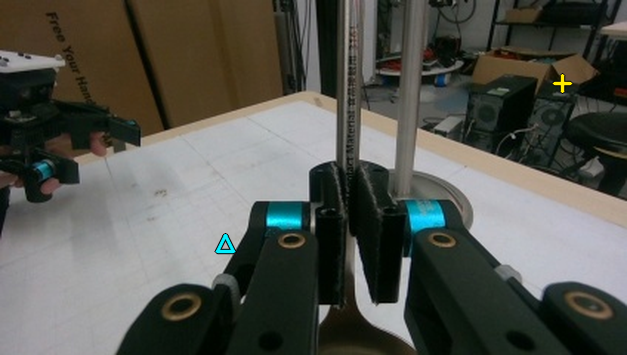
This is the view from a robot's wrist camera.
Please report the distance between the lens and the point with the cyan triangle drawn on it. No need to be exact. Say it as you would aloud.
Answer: Thirty-three centimetres
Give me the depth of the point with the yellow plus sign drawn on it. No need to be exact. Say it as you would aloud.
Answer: One hundred fifty-three centimetres
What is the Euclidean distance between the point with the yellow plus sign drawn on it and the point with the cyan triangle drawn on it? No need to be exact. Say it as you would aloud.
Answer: One hundred eighty-three centimetres
